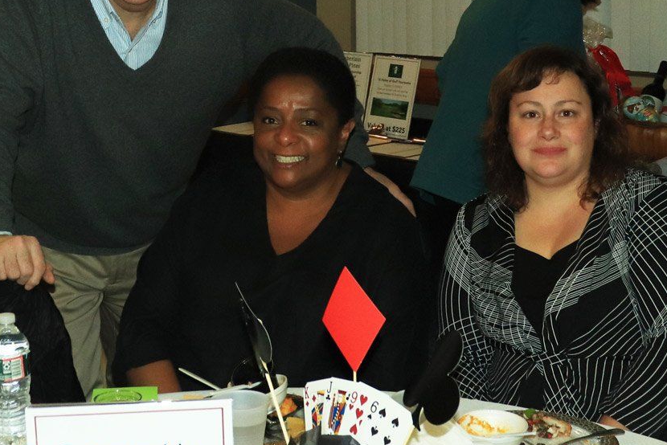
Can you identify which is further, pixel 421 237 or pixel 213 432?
pixel 421 237

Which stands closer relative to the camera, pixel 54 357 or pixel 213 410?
pixel 213 410

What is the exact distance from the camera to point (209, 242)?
8.50 feet

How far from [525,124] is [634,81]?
118 inches

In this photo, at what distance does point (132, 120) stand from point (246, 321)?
842 mm

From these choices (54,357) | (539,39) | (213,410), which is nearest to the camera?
(213,410)

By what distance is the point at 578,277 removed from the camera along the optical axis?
2379mm

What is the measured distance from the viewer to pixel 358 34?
6.24 m

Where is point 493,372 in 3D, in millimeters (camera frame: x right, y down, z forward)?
(299, 280, 2451)

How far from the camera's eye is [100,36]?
262 centimetres

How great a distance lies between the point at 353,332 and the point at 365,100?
3997 millimetres

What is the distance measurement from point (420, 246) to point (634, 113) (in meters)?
2.26

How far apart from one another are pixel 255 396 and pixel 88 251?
110 cm

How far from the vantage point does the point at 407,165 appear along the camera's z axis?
15.8 feet

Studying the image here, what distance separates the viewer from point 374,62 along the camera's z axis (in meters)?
5.48

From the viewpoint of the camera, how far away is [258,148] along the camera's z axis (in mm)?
2553

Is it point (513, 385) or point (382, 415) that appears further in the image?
point (513, 385)

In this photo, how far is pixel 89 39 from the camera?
2.61 meters

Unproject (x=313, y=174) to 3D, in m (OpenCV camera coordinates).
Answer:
(-0.04, -0.10, 2.53)

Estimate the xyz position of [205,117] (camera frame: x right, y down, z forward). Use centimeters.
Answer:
(-29, -24, 281)

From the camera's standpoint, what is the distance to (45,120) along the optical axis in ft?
8.74

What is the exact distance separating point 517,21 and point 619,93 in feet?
3.03

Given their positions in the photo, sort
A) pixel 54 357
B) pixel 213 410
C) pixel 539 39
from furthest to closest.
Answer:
pixel 539 39 → pixel 54 357 → pixel 213 410
